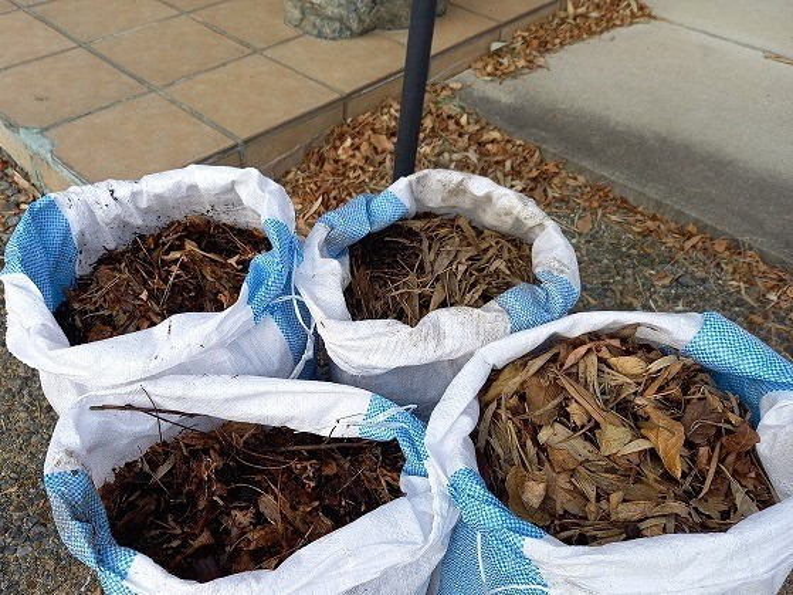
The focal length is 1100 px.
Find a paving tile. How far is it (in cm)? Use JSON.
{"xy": [135, 139], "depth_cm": 180.1}
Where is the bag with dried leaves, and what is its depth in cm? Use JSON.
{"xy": [443, 277], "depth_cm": 142.4}
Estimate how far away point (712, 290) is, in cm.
177.8
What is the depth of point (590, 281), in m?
1.782
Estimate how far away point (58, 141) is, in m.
1.781
